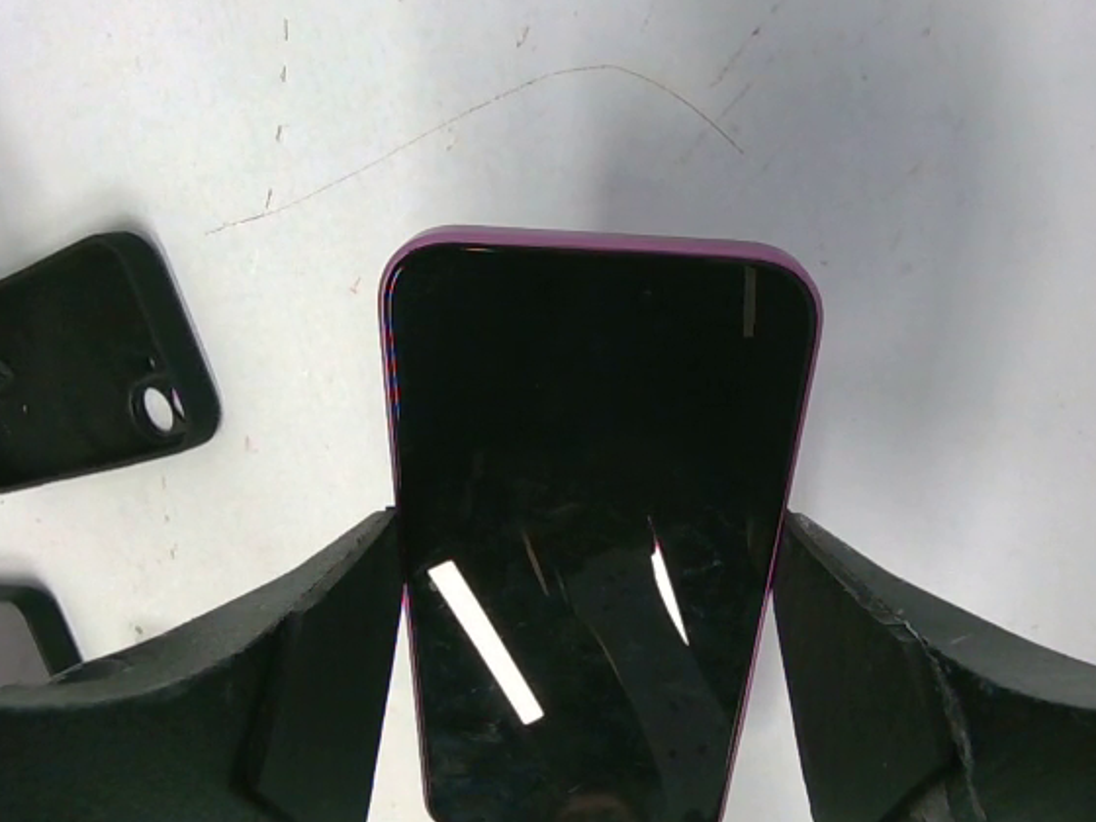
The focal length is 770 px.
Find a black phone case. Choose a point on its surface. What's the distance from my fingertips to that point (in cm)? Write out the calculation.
Where the fingertips would meet: at (591, 526), depth ≈ 14.9 cm
Black phone case: at (91, 331), depth ≈ 26.7 cm
Ahead = object depth - fingertip depth = 26.7 - 14.9 = 11.8 cm
Right of the fingertips ≈ -17.8 cm
Down from the fingertips ≈ -5.5 cm
Straight-line distance = sqrt(ahead^2 + right^2 + down^2) = sqrt(11.8^2 + (-17.8)^2 + (-5.5)^2) = 22.1 cm
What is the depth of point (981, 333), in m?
0.155
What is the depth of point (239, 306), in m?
0.241
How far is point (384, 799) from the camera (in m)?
0.293
